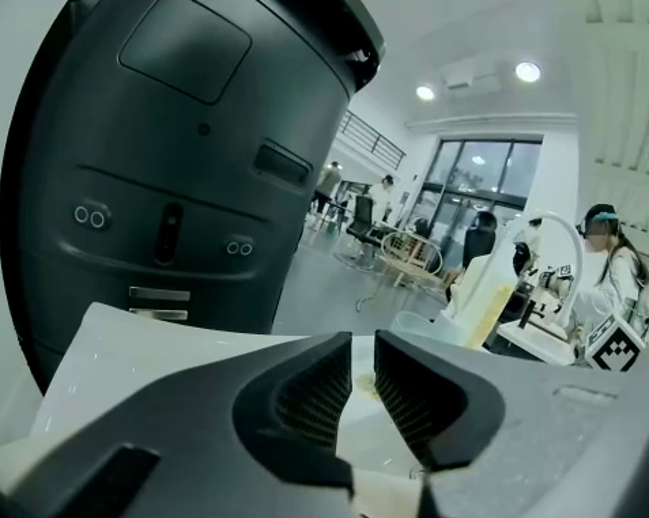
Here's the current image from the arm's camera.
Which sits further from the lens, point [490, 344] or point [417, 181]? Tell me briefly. point [417, 181]
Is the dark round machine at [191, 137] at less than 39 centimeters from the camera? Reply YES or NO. YES
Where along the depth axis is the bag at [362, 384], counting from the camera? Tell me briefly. 25.2 centimeters.
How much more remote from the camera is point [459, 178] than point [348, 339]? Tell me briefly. 452.7 centimeters more distance.
